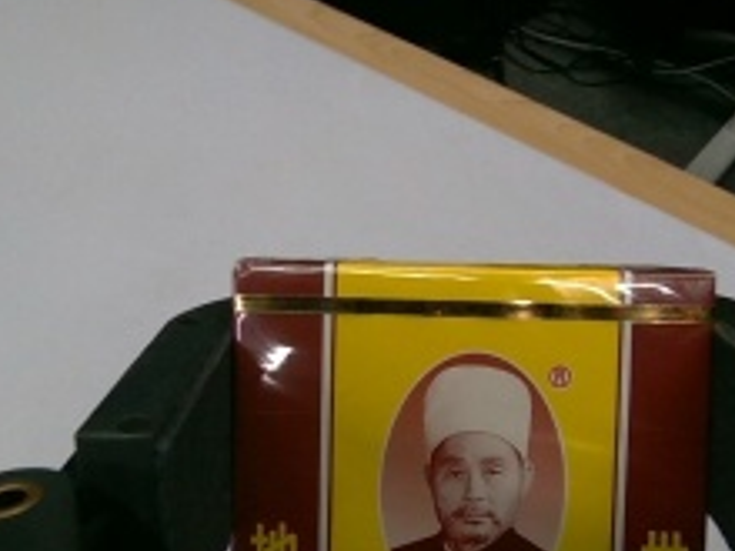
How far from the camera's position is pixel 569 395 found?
76mm

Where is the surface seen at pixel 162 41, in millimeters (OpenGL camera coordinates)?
(-126, 145, -459)

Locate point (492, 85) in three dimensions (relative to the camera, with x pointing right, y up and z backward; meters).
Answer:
(0.086, 0.129, -0.493)

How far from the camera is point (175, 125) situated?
0.403 m

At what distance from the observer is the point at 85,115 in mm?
404

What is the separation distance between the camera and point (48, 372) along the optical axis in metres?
0.290

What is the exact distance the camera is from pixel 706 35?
1.878 m

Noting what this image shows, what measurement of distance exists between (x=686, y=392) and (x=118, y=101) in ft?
1.293

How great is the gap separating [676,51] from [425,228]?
1752 millimetres

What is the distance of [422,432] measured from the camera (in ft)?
0.252

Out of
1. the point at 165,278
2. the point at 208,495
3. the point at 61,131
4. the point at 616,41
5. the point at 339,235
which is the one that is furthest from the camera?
the point at 616,41

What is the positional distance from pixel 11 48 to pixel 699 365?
0.462 meters

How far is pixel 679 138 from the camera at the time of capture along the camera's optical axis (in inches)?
63.52

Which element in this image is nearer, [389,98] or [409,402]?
[409,402]

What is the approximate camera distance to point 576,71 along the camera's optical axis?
1.777 meters

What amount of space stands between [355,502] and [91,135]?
1.182 feet

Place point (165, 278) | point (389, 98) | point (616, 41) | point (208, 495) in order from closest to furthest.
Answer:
1. point (208, 495)
2. point (165, 278)
3. point (389, 98)
4. point (616, 41)

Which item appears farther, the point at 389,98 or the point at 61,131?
the point at 389,98

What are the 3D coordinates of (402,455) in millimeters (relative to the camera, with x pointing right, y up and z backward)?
(4, -19, -77)

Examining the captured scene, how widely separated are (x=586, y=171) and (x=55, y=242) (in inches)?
11.60

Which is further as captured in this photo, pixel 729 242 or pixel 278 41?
pixel 278 41

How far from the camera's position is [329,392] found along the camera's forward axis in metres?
0.078

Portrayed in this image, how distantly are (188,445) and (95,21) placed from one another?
1.530 ft
